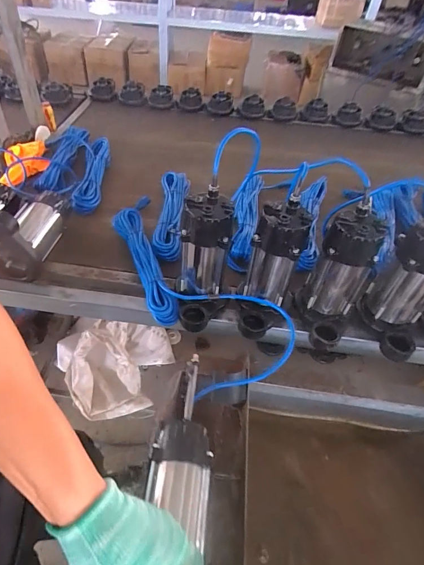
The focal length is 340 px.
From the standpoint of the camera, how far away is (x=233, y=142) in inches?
46.90

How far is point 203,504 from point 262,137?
1304 mm

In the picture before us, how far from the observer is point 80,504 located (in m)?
0.246

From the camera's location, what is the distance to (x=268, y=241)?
0.612m

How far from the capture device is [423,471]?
69.7cm

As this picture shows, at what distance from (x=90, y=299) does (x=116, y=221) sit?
0.789 ft

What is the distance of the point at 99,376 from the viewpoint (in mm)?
1214

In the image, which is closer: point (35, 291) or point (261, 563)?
point (261, 563)

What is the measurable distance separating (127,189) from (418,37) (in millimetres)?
1776

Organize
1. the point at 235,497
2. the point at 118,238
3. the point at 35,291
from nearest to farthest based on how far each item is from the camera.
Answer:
the point at 235,497 → the point at 35,291 → the point at 118,238

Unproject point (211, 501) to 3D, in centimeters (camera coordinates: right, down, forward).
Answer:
(-0.2, 32.5, 49.2)

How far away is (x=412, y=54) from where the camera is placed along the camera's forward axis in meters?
1.922

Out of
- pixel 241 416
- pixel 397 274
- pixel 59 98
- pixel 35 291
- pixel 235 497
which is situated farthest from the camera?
pixel 59 98

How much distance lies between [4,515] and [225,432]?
0.328 metres

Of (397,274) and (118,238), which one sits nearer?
(397,274)

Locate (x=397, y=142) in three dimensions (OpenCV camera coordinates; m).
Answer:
(0.632, -0.477, 1.251)

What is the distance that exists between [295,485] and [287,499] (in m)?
0.030

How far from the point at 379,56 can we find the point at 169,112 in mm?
1354

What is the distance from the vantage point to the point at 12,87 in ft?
4.462

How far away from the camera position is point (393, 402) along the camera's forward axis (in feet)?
2.084

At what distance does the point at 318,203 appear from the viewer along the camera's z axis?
976 mm

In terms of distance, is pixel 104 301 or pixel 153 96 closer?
pixel 104 301

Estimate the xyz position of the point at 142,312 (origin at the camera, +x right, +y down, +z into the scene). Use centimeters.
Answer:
(-15.4, 6.6, 73.7)
